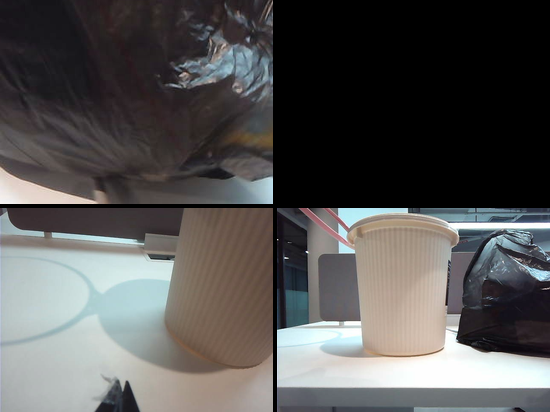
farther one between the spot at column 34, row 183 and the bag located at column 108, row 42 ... The spot at column 34, row 183
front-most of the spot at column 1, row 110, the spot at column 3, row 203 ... The spot at column 1, row 110
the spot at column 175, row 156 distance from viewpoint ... 15 centimetres
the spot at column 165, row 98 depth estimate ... 14 centimetres
